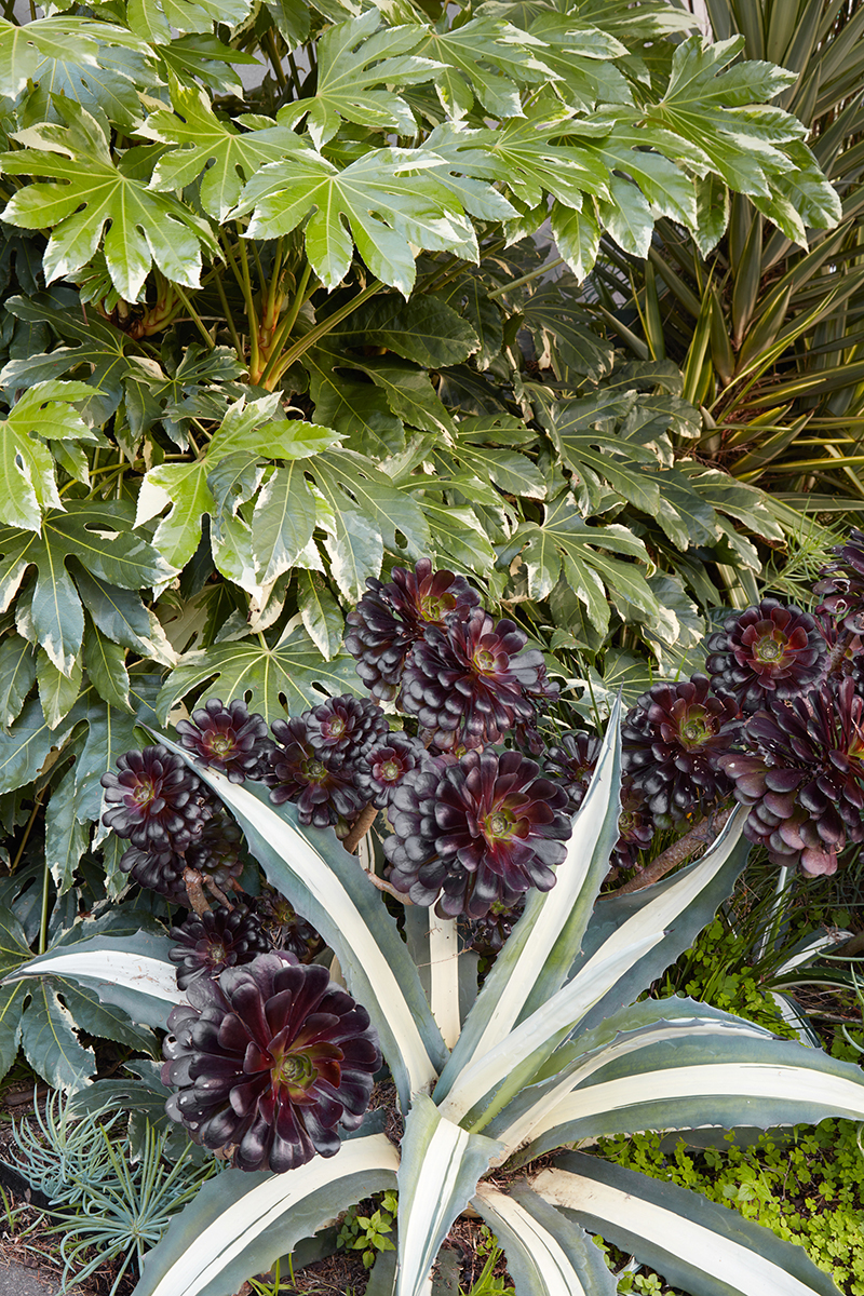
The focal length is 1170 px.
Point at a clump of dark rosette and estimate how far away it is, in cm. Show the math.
Pixel: (268, 1064)
Endpoints: (164, 1082), (375, 1043)
Size in the image = √((375 − 164)² + (1082 − 1043)²) = 215 px
Real size ≈ 17.1 cm
Depth = focal length × real size / size in the image = 1170 × 17.1 / 215 = 93.1 cm
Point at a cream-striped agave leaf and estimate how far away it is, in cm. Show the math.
Pixel: (548, 921)
Endpoints: (440, 1101), (618, 700)
Size in the image = √((618 − 440)² + (1101 − 700)²) = 439 px
Real size ≈ 43.9 cm
Depth = focal length × real size / size in the image = 1170 × 43.9 / 439 = 117.0 cm
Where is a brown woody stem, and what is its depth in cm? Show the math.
Pixel: (677, 851)
Endpoints: (611, 894), (733, 809)
Size in the image = √((733 − 611)² + (894 − 809)²) = 149 px
Real size ≈ 15.6 cm
Depth = focal length × real size / size in the image = 1170 × 15.6 / 149 = 122.5 cm
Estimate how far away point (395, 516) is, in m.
1.575
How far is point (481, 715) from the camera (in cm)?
110.0
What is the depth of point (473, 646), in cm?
108.9
